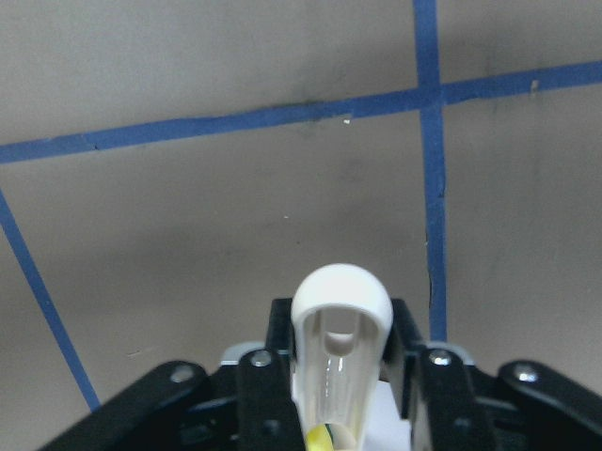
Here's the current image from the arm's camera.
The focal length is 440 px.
Q1. Determine the additional camera distance of the spot at (126, 317) over the spot at (217, 177).
A1. The spot at (126, 317) sits 1.5 inches further back.

Q2. Depth of the spot at (388, 60) from the viewer?
A2. 7.7 inches, roughly.

Q3. Find the distance between the spot at (38, 193) and the camera.
A3. The camera is 9.1 inches from the spot at (38, 193).

Q4. Tell me the distance between the spot at (38, 193) and the spot at (55, 399).
A4. The distance is about 5.9 inches.

Q5. The spot at (391, 130) is less than 4.2 inches from camera, true?
A5. no

Q6. Which of the spot at (314, 210) or the spot at (55, 399) is the shorter distance from the camera?
A6. The spot at (314, 210) is the nearer one.

